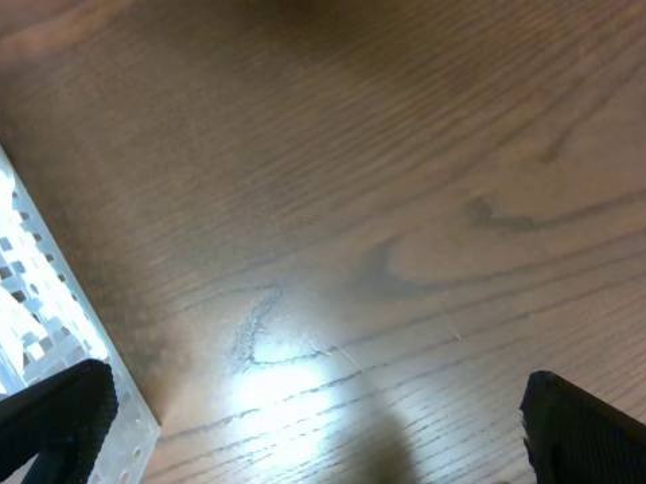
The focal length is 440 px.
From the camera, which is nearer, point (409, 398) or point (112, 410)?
point (112, 410)

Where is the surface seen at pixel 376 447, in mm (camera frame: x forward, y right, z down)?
(289, 35, 136)

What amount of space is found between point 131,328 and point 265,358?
87 millimetres

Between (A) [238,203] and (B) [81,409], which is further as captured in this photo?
(A) [238,203]

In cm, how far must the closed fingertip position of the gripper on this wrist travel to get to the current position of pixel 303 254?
17.4

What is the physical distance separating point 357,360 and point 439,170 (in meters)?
0.129

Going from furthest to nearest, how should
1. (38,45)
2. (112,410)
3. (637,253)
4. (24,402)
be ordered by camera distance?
(637,253)
(38,45)
(112,410)
(24,402)

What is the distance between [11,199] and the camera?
0.239 meters

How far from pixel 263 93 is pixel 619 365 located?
11.08 inches

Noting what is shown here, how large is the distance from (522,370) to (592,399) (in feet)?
0.739

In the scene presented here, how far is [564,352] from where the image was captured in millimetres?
281

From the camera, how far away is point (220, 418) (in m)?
0.283

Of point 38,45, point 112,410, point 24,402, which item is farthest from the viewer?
point 38,45

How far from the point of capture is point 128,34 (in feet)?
0.801

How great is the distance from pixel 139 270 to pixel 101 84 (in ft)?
0.366

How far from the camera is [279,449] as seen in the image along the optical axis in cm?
28.8

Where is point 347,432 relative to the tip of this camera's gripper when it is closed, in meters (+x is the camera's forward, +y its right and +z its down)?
(0.192, 0.018, 0.090)

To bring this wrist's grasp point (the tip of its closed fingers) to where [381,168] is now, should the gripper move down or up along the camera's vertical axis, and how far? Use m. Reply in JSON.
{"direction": "up", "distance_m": 0.078}

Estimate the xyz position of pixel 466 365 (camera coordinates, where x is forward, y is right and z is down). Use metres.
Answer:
(0.281, 0.091, 0.079)

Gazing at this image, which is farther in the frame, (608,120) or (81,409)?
(608,120)

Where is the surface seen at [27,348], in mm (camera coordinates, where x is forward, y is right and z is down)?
(195, -134, 49)

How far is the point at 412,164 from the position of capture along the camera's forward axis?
0.259 metres

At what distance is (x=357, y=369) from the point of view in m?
0.279

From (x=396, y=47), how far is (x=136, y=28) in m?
0.148

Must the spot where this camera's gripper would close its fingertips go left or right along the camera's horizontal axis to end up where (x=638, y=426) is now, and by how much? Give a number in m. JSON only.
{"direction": "right", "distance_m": 0.053}

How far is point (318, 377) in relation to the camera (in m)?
0.280

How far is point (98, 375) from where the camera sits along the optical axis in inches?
3.65
